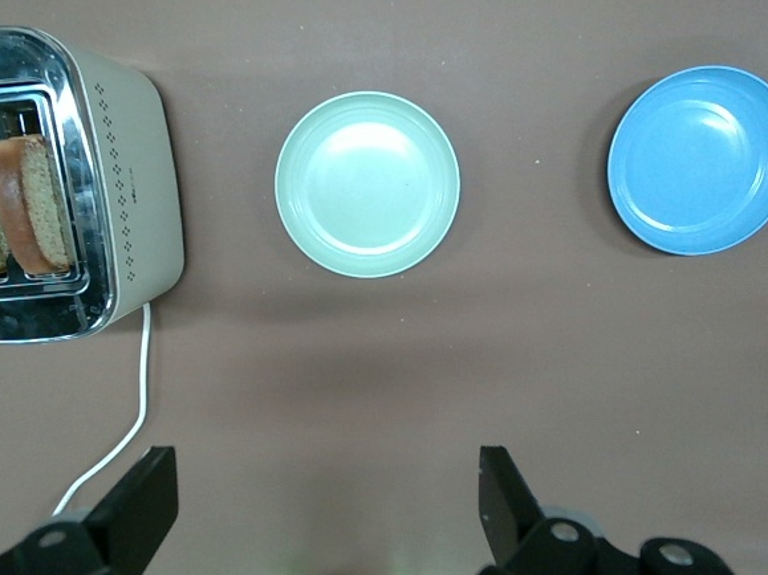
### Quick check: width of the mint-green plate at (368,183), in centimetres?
It measures about 20.0 centimetres.

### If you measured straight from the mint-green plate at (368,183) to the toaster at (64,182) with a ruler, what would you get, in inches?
They're about 11.6 inches apart.

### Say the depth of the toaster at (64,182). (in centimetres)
40.0 centimetres from the camera.

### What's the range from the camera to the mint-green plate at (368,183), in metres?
It's about 0.571 metres away.

